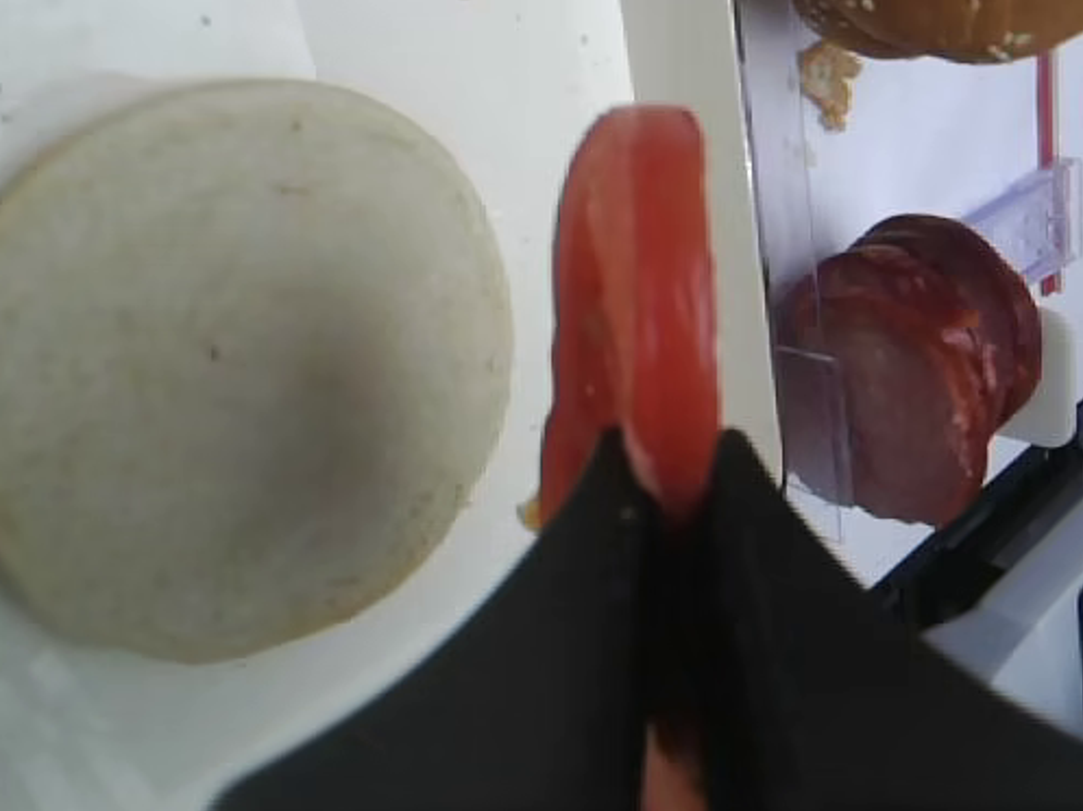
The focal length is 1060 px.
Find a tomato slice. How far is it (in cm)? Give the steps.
Location: (633, 260)
Edges: (629, 456), (648, 108)
Size in pixels = √((648 - 629)² + (456 - 108)²) = 349 px
Real size ≈ 3.5 cm
Distance = focal length × real size / size in pixels = 1060 × 3.5 / 349 = 10.6 cm
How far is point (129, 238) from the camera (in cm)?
15.0
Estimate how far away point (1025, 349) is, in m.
0.26
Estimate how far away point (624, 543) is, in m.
0.09
